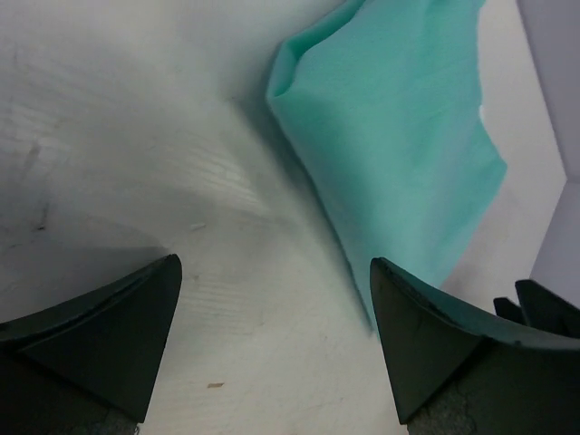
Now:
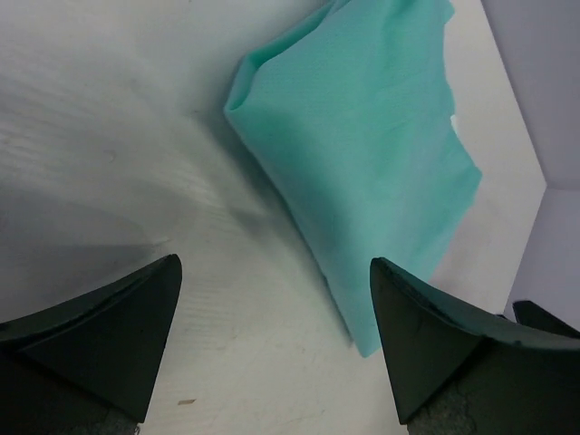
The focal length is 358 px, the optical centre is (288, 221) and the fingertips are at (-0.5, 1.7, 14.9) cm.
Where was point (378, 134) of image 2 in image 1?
[412, 123]
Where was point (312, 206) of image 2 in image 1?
[344, 194]
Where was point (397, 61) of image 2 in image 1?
[433, 49]
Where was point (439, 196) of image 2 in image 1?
[466, 187]
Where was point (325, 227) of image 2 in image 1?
[356, 216]
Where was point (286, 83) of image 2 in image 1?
[328, 70]
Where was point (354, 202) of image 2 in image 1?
[386, 191]
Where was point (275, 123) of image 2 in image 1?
[315, 110]
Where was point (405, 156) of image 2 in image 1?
[437, 146]
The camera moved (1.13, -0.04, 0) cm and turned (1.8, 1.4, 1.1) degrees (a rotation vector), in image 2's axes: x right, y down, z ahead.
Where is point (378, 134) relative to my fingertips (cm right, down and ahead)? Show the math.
Same point in image 1: (412, 123)
Lens distortion: small
With the camera's turn undone = (412, 123) rotated by (-1.8, -1.4, -1.1) degrees = (400, 133)
Shift in x = 400 - 378 = 22 px
Pixels from centre = 400 - 288 = 112 px
Depth = (focal length * move right - pixels from centre * move ahead) / shift = (358 * 1.13 - 112 * 0) / 22 = (404.54 - 0) / 22 = 404.54 / 22 = 18.4 cm
Right of the camera = (x - centre x) * depth / focal length = (378 - 288) * 18.4 / 358 = 4.6 cm
Down from the camera = (y - centre y) * depth / focal length = (134 - 221) * 18.4 / 358 = -4.5 cm
Offset = (right, down, depth) - fingertips = (4.6, -4.5, 18.4) - (-0.5, 1.7, 14.9) = (5.1, -6.2, 3.5) cm
Between the fingers? no
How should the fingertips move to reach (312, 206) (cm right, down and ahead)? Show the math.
Same point in image 1: (344, 194)
Lens distortion: small
With the camera's turn undone = (344, 194) rotated by (-1.8, -1.4, -1.1) degrees = (335, 204)
Shift in x = 335 - 312 = 23 px
Pixels from centre = 335 - 288 = 47 px
Depth = (focal length * move right - pixels from centre * move ahead) / shift = (358 * 1.13 - 47 * 0) / 23 = (404.54 - 0) / 23 = 404.54 / 23 = 17.6 cm
Right of the camera = (x - centre x) * depth / focal length = (312 - 288) * 17.6 / 358 = 1.2 cm
Down from the camera = (y - centre y) * depth / focal length = (206 - 221) * 17.6 / 358 = -0.7 cm
Offset = (right, down, depth) - fingertips = (1.2, -0.7, 17.6) - (-0.5, 1.7, 14.9) = (1.7, -2.4, 2.7) cm
Between the fingers? no
